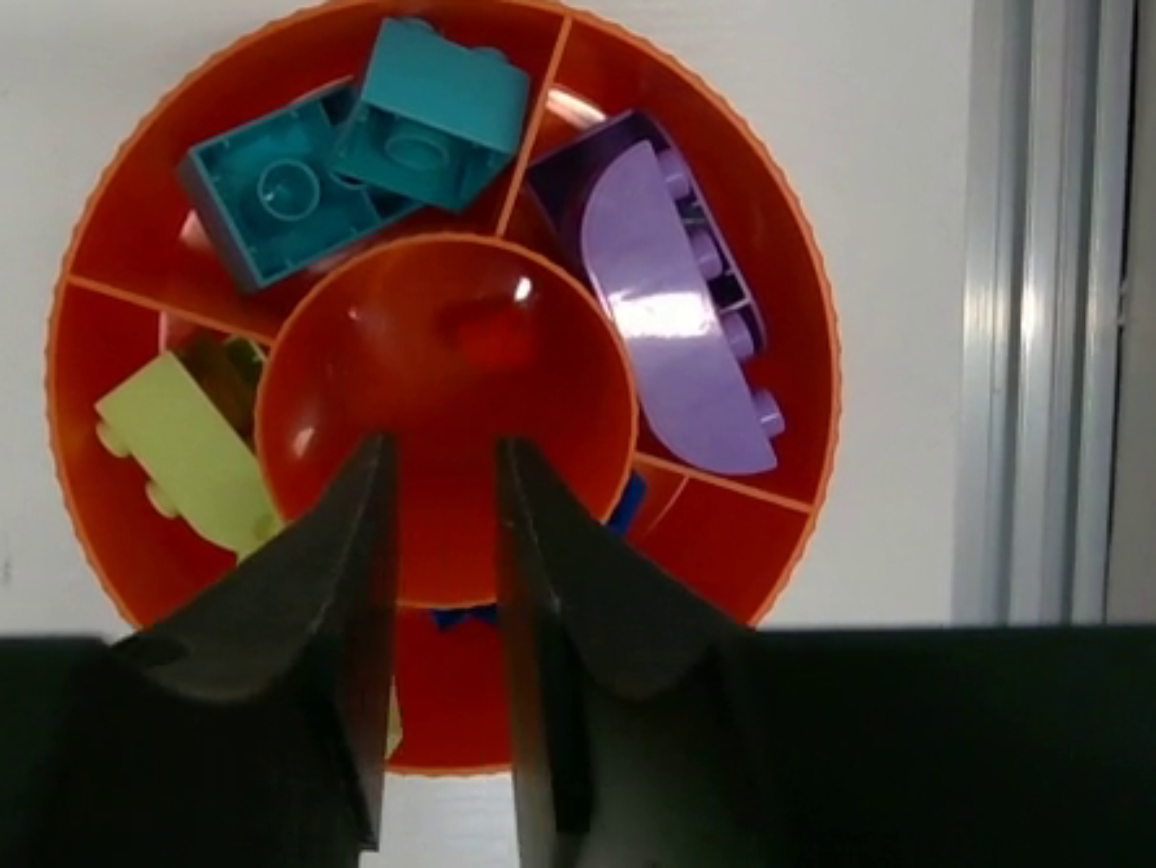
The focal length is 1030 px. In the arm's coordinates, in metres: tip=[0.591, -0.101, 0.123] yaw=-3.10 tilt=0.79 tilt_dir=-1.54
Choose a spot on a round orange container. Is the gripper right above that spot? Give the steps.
Round orange container: pixel (458, 318)
Where the gripper would land: (443, 400)
Gap right in the image ≈ 0.003 m
Gap up in the image ≈ 0.016 m
Image right, in the arm's axes = (cos(yaw), sin(yaw)) = (cos(-3.10), sin(-3.10)) = (-0.999, -0.042)
Image up, in the arm's axes = (-sin(yaw), cos(yaw)) = (0.042, -0.999)
Move = gap right × image right + gap up × image up = 0.003 × (-0.999, -0.042) + 0.016 × (0.042, -0.999) = (-0.002, -0.016) m
Target = tip + move = (0.591, -0.101) + (-0.002, -0.016) = (0.589, -0.117) m
Length of the move = √((-0.002)² + (-0.016)²) = 0.016 m
Lined up (within 0.02 m)? 0.016 < 0.02, so yes
